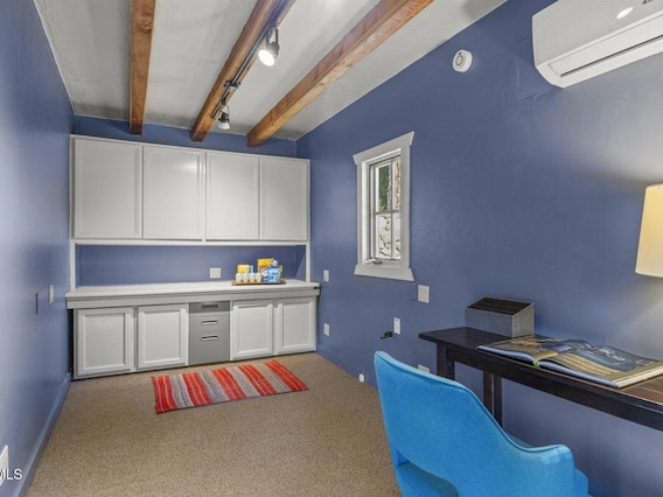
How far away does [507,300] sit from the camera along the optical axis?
2200mm

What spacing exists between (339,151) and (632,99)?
9.10 ft

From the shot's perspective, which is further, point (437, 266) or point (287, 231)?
point (287, 231)

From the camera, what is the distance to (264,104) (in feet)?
13.0

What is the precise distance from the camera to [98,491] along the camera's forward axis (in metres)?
2.13

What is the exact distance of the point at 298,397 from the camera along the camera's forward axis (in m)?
3.37

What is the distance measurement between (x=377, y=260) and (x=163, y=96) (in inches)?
95.6

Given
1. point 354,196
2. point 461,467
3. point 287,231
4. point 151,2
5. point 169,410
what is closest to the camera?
point 461,467

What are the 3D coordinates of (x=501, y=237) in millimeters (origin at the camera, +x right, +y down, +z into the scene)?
(958, -62, 2280)

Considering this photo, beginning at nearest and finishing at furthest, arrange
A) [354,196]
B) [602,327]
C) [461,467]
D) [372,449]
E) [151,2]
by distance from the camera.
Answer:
[461,467], [602,327], [151,2], [372,449], [354,196]

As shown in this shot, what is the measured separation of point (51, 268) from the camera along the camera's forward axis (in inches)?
118

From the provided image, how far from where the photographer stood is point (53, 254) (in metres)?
3.06

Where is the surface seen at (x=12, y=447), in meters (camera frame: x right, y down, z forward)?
(-1.42, 0.89, 1.89)

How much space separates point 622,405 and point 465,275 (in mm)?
1315

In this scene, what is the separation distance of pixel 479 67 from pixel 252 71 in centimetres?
173

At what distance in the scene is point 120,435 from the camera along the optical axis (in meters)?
2.75

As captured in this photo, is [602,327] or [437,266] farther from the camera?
[437,266]

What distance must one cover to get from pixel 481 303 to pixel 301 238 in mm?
2938

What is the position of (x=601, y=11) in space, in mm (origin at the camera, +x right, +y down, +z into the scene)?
(1051, -923, 1560)

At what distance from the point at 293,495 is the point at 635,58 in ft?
8.22

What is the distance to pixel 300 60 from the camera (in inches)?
118

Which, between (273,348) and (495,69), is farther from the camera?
(273,348)

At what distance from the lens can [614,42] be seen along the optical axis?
5.17 ft
